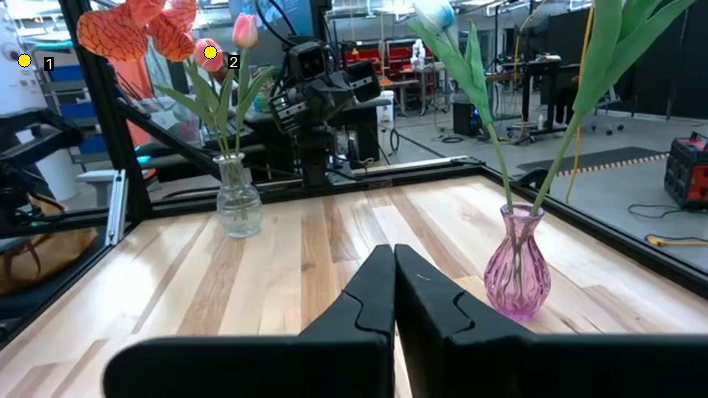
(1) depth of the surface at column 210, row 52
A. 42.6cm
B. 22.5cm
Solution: A
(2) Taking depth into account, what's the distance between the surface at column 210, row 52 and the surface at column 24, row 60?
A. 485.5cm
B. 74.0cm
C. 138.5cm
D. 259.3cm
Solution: A
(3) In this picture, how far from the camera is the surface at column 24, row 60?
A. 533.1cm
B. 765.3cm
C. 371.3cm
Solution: C
